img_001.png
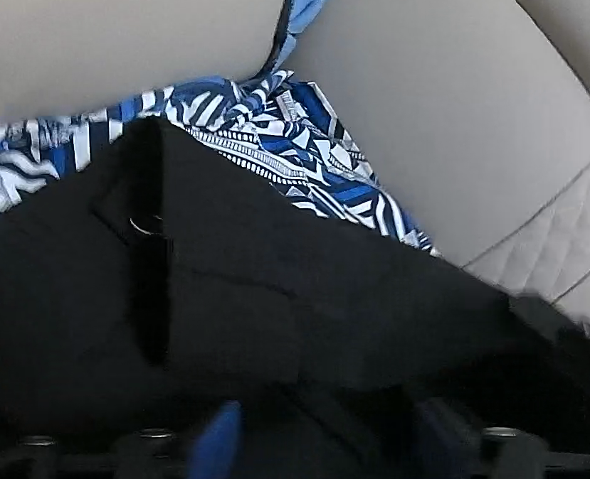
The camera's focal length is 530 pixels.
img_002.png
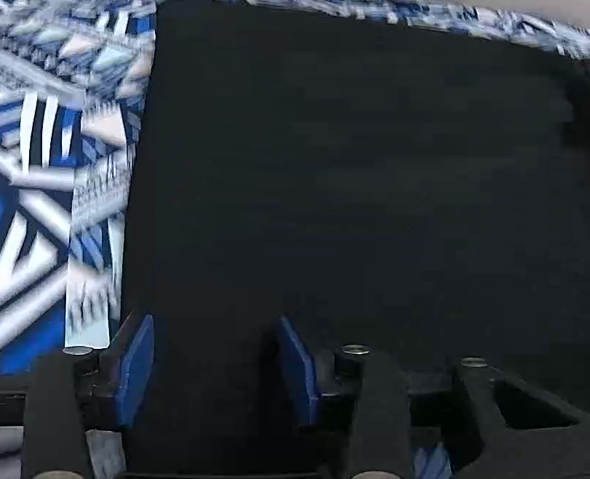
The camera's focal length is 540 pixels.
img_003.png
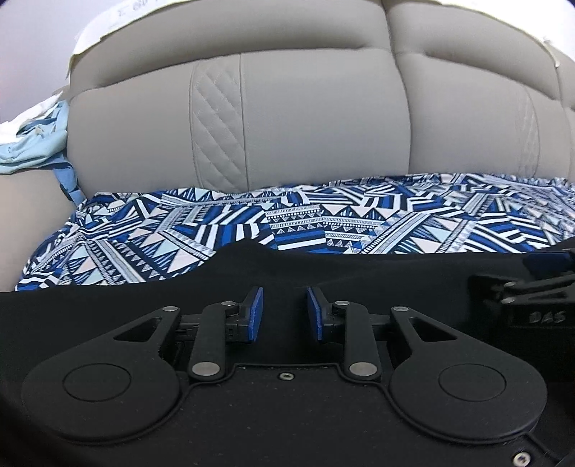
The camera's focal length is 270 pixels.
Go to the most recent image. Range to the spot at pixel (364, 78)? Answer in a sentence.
The camera is separated from the spot at pixel (364, 78) by 0.396m.
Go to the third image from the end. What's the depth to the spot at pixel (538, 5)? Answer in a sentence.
The estimated depth of the spot at pixel (538, 5) from the camera is 0.450m.
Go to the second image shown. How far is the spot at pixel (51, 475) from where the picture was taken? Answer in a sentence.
The photo places the spot at pixel (51, 475) at a depth of 0.060m.
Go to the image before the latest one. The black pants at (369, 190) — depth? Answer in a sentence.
Looking through the camera, the black pants at (369, 190) are about 0.207m away.
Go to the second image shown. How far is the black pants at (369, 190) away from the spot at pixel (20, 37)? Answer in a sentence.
The segment joining the black pants at (369, 190) and the spot at pixel (20, 37) has a length of 0.291m.
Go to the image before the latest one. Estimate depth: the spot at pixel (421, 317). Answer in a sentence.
The z-distance from the camera to the spot at pixel (421, 317) is 0.174m.
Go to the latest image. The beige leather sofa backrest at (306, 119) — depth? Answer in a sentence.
The beige leather sofa backrest at (306, 119) lies at roughly 0.397m from the camera.
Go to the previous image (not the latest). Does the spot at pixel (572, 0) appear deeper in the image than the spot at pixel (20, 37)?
yes
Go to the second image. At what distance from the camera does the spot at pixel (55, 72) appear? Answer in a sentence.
The estimated depth of the spot at pixel (55, 72) from the camera is 0.299m.
